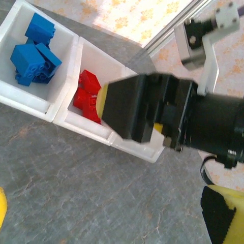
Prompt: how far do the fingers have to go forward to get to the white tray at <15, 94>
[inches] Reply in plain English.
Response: The axial distance from the jaws to the white tray at <15, 94> is 8.1 inches.

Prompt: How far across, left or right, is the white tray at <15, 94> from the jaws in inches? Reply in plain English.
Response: The side-to-side move that centers the gripper on the white tray at <15, 94> is 4.9 inches left.

